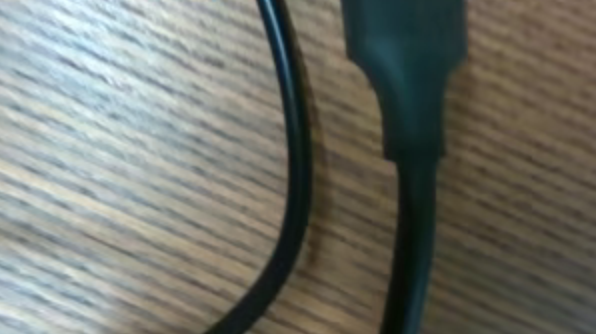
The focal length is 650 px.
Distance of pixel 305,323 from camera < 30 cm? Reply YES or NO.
YES
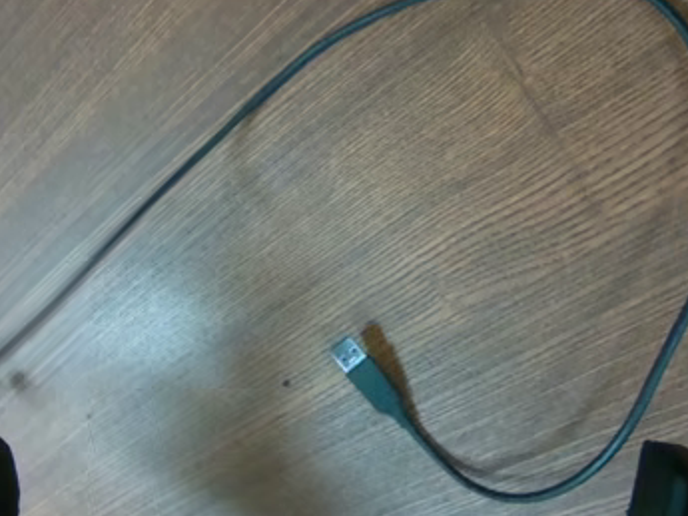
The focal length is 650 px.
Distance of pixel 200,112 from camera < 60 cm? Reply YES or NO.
YES
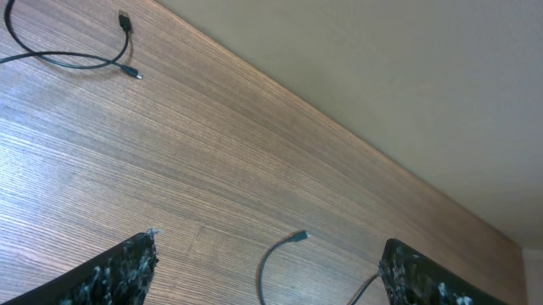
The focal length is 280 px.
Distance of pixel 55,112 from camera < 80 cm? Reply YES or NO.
YES
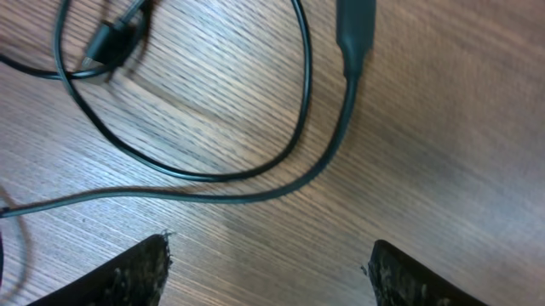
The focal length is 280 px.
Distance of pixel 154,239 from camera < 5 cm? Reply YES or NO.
NO
